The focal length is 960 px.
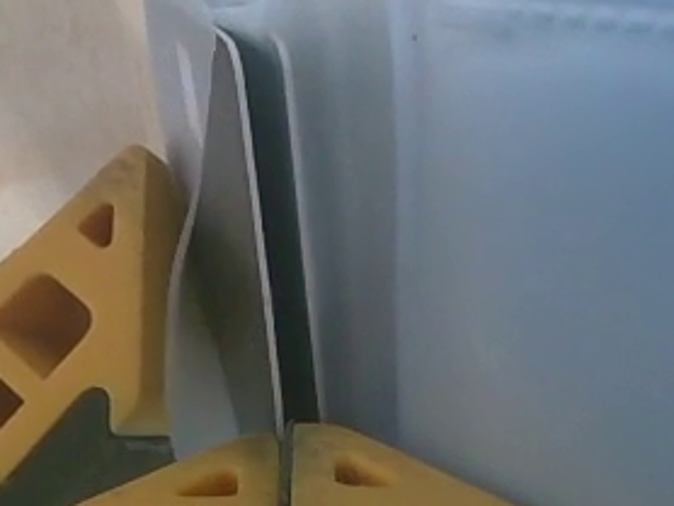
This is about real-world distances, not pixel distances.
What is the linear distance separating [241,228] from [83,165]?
0.097 metres

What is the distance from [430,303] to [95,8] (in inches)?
3.71

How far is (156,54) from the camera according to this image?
13.2 centimetres

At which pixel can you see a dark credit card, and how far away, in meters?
(263, 262), 0.108 meters

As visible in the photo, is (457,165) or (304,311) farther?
(304,311)

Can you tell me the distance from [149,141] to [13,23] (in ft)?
0.223

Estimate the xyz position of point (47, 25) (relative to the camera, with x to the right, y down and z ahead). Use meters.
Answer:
(-0.058, -0.045, 0.184)

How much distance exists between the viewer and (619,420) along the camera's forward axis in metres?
0.078

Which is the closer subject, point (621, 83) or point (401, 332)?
point (621, 83)

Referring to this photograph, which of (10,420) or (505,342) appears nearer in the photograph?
(505,342)

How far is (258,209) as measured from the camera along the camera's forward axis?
0.348 feet

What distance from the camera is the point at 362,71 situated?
92mm

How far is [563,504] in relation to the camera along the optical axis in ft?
0.285

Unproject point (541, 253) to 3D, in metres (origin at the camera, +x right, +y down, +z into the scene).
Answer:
(0.017, 0.000, 0.080)

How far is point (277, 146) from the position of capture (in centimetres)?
10.5

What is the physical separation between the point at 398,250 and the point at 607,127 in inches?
1.18

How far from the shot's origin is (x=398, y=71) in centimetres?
8.8

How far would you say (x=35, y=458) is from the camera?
0.355 feet
